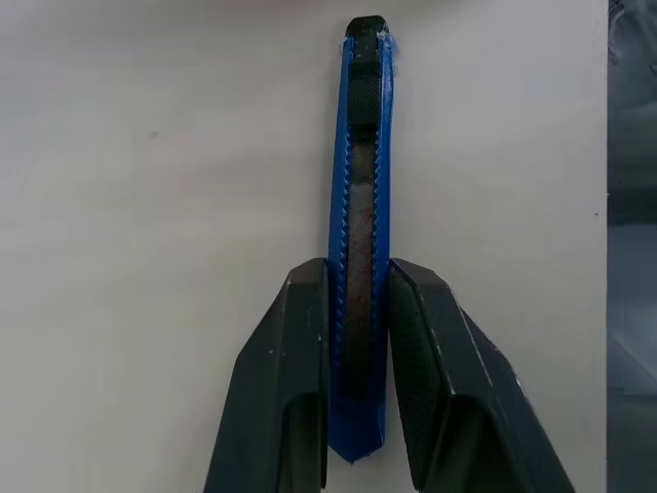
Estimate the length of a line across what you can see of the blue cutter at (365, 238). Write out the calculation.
True size ≈ 1.5 cm
Endpoints: (328, 238), (389, 239)
Size in pixels = sqrt((389 - 328)^2 + (239 - 238)^2) = 61 px
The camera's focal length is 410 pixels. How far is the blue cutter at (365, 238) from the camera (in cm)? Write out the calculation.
Distance from the camera = focal length * true size / size in pixels = 410 * 1.5 / 61 = 10.1 cm
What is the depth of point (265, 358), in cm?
6.5
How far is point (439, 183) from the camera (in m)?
0.11
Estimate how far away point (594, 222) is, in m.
0.10
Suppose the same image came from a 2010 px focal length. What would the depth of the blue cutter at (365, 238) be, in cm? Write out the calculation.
Distance from the camera = focal length * true size / size in pixels = 2010 * 1.5 / 61 = 49.4 cm
